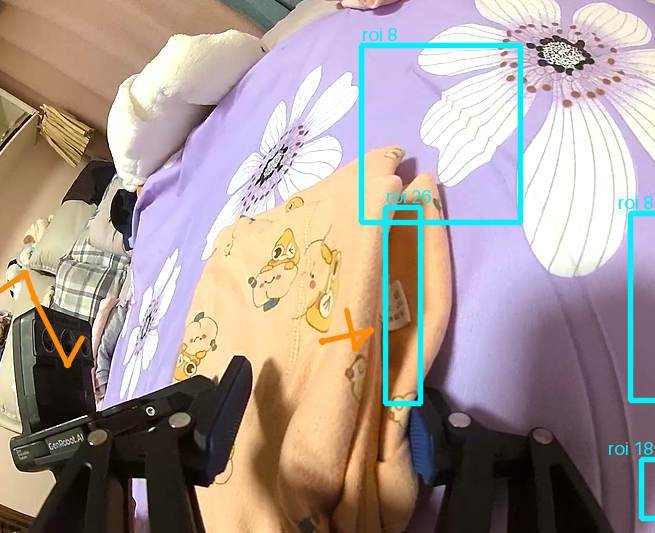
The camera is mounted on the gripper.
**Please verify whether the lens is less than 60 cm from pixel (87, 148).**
no

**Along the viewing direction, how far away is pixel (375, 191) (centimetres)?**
The estimated depth of pixel (375, 191) from the camera is 11 cm.

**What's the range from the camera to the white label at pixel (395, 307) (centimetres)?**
From where the picture was taken, the white label at pixel (395, 307) is about 11 cm away.

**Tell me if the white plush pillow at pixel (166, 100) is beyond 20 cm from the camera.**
yes

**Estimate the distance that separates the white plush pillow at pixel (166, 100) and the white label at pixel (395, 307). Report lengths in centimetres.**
As the crow flies, the white plush pillow at pixel (166, 100) to the white label at pixel (395, 307) is 52 cm.

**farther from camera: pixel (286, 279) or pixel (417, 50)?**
Measured from the camera, the farther of pixel (286, 279) and pixel (417, 50) is pixel (417, 50).

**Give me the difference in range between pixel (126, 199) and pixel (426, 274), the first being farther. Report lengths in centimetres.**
How much farther pixel (126, 199) is than pixel (426, 274) from the camera: 58 cm.

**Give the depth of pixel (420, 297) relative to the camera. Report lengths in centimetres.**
The z-distance from the camera to pixel (420, 297) is 11 cm.

